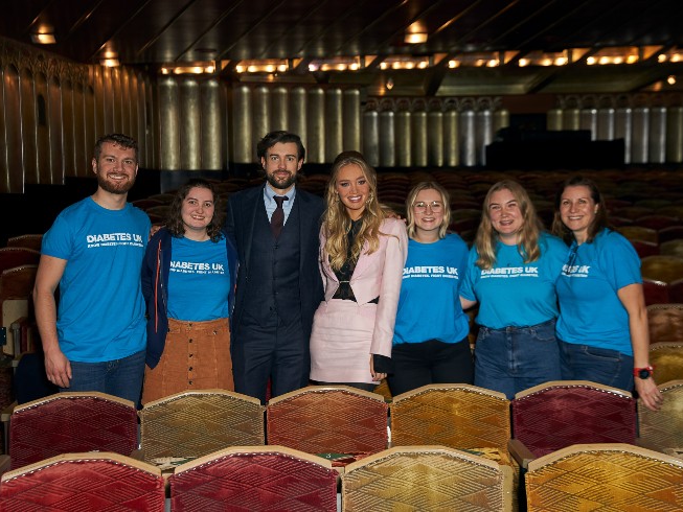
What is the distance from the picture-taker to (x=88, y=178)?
1462 cm

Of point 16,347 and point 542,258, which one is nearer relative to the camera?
point 542,258

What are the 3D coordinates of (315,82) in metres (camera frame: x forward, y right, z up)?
(21.60, -0.66, 4.40)

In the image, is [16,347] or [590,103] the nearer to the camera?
[16,347]

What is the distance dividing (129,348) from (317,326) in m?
0.84

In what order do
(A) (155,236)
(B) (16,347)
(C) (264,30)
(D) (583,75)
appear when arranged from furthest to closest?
(D) (583,75) > (C) (264,30) > (B) (16,347) > (A) (155,236)

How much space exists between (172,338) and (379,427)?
1106mm

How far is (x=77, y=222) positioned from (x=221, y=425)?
108 cm

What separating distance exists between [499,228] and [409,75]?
19981 millimetres

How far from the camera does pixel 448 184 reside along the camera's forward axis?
14.4 m

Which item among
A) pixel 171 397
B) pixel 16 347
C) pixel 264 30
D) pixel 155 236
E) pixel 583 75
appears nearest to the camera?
pixel 171 397

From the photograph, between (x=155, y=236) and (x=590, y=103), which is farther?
(x=590, y=103)

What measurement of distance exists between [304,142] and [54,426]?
18549mm

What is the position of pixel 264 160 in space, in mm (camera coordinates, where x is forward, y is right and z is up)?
(3919, -355, 439)

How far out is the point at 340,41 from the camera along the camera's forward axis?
16157 millimetres

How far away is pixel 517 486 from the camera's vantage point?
10.2 ft

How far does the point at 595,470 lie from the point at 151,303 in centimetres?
210

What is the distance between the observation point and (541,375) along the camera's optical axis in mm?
3806

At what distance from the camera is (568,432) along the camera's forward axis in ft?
11.1

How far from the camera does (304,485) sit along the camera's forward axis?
259 centimetres

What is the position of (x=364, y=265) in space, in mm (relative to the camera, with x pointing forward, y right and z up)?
(3782, 102, -44)

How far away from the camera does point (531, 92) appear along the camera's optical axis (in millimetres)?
24184

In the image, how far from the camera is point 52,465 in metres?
2.50
